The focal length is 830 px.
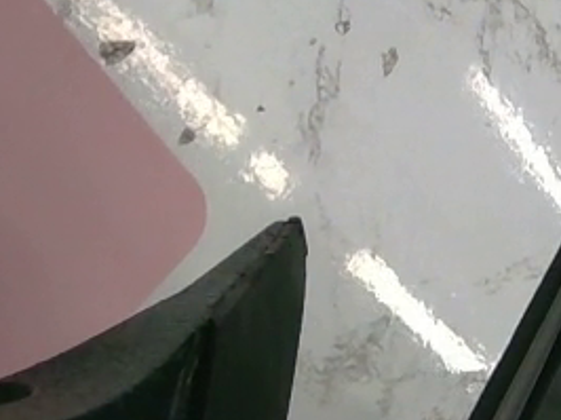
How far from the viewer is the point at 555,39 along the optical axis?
1.177 ft

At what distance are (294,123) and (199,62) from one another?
0.133 feet

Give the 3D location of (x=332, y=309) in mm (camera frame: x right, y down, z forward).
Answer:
(19, 36, 305)

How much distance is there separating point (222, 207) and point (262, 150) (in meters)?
0.023

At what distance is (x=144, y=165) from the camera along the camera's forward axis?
0.242 metres

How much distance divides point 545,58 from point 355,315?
0.480 ft

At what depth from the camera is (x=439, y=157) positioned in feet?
1.070

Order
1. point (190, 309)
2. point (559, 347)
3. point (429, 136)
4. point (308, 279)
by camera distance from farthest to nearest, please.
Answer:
point (559, 347), point (429, 136), point (308, 279), point (190, 309)

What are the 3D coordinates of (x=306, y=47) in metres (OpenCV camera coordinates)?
(0.009, -0.055, 0.283)

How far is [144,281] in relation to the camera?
0.245m

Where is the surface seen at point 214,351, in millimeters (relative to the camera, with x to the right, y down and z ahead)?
(-7, 15, 96)

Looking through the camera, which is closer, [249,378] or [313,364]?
[249,378]

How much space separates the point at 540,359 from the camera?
383 mm

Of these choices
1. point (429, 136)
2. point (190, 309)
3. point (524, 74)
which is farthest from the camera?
point (524, 74)

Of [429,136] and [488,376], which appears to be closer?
[429,136]

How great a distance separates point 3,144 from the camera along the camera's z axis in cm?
22.3

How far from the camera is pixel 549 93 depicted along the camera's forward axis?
1.184ft

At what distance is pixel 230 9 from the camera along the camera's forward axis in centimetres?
26.5

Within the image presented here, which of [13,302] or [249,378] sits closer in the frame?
[249,378]

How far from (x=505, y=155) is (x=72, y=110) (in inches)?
7.52

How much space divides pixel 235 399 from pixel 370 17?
0.709ft

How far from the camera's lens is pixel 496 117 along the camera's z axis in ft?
1.124

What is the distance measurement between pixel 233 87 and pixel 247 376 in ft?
0.558
